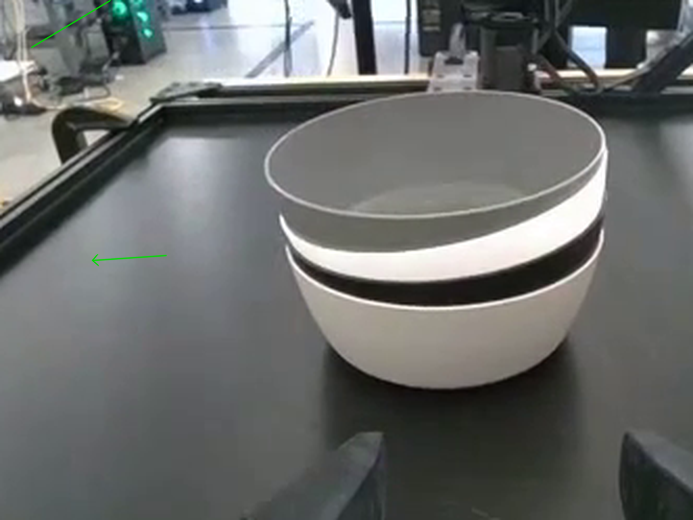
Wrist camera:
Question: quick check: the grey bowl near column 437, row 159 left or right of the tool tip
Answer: left

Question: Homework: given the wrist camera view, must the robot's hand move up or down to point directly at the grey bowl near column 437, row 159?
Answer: up

